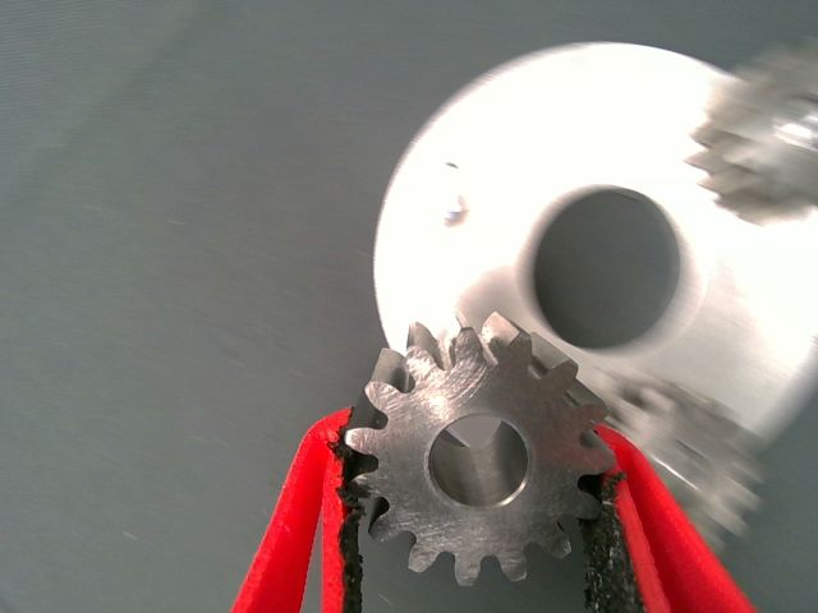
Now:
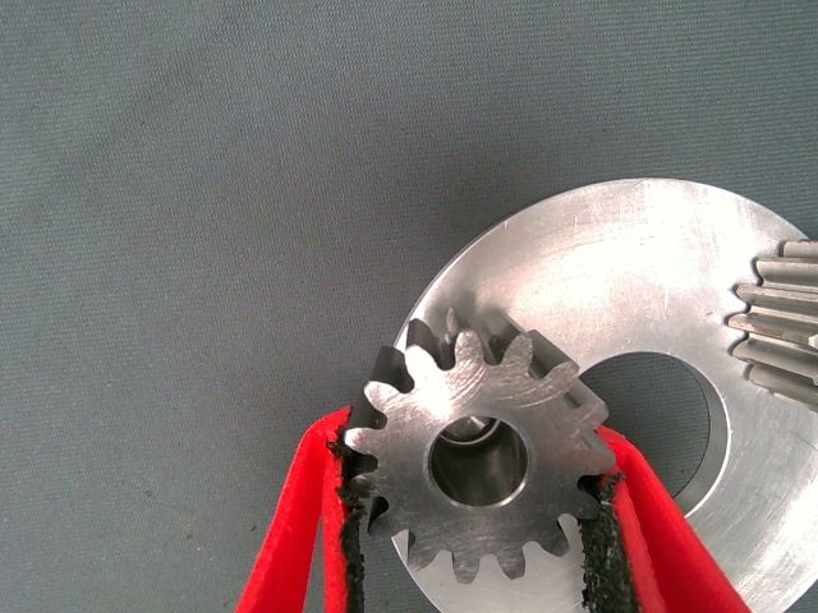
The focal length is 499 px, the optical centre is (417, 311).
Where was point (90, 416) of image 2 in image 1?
[175, 237]
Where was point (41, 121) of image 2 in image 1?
[161, 18]
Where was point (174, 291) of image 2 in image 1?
[244, 139]
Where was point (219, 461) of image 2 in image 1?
[269, 276]
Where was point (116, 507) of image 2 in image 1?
[188, 312]
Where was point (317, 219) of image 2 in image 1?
[352, 83]
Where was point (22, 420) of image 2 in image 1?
[126, 239]
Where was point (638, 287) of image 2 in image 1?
[605, 126]
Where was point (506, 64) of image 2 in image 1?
out of view
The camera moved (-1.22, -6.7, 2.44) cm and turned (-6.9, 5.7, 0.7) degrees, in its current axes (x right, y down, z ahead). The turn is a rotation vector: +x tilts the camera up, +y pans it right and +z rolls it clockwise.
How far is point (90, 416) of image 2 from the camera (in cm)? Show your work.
Same point in image 1: (175, 237)
Lens distortion: small
Corrected for the turn = (175, 237) rotated by (6.9, -5.7, -0.7) degrees = (101, 172)
Shift in y = 172 − 416 = -244 px
Pixels from centre = 172 − 311 = -139 px
Depth = (focal length × move down − pixels from centre × move ahead) ÷ shift = (499 × (-6.7) − (-139) × 2.44) ÷ (-244) = (-3343.3 − (-339.16)) ÷ (-244) = -3004.14 ÷ (-244) = 12.3 cm
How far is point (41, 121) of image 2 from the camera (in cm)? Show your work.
Same point in image 1: (161, 18)
Lens distortion: small
Corrected for the turn = (161, 18) rotated by (6.9, -5.7, -0.7) degrees = (64, -88)
Shift in y = -88 − 121 = -209 px
Pixels from centre = -88 − 311 = -399 px
Depth = (focal length × move down − pixels from centre × move ahead) ÷ shift = (499 × (-6.7) − (-399) × 2.44) ÷ (-209) = (-3343.3 − (-973.56)) ÷ (-209) = -2369.74 ÷ (-209) = 11.3 cm
